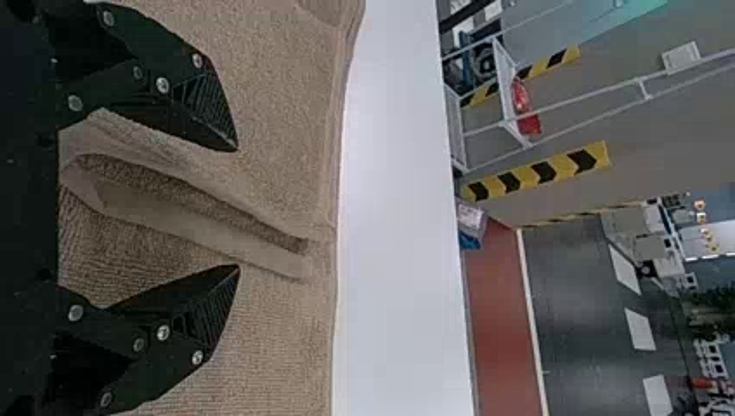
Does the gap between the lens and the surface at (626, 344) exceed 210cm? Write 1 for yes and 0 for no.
1
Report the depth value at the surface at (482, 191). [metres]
Depth: 2.213m.
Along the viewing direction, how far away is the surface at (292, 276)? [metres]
About 0.242m.
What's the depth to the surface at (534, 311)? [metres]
2.768m.
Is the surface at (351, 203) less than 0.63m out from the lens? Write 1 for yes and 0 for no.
1
